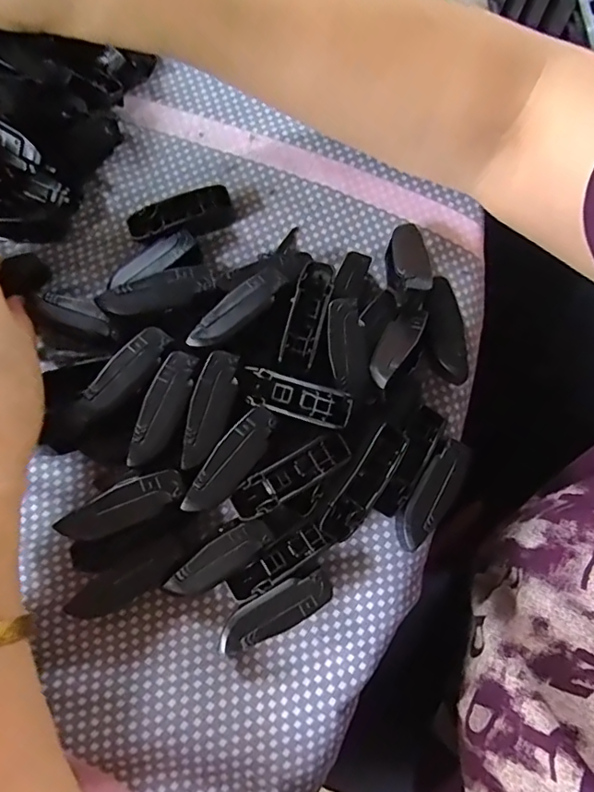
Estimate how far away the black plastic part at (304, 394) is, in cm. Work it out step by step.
Edge pixels: (242, 382), (351, 415)
Actual span ≈ 5.1 cm
Span in the image = √((351 - 242)² + (415 - 382)²) = 114 px
Focal length ≈ 530 px
Distance from the camera = focal length · actual span / span in the image = 530 · 5.1 / 114 = 23.7 cm
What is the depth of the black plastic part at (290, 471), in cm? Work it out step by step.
Edge pixels: (234, 508), (346, 444)
Actual span ≈ 5.6 cm
Span in the image = √((346 - 234)² + (508 - 444)²) = 129 px
Distance from the camera = focal length · actual span / span in the image = 530 · 5.6 / 129 = 23.0 cm
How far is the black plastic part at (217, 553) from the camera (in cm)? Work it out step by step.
Edge pixels: (170, 592), (268, 527)
Actual span ≈ 5.1 cm
Span in the image = √((268 - 170)² + (592 - 527)²) = 118 px
Distance from the camera = focal length · actual span / span in the image = 530 · 5.1 / 118 = 22.9 cm
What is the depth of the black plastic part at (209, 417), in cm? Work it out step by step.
Edge pixels: (227, 352), (189, 470)
Actual span ≈ 5.5 cm
Span in the image = √((227 - 189)² + (470 - 352)²) = 124 px
Distance from the camera = focal length · actual span / span in the image = 530 · 5.5 / 124 = 23.5 cm
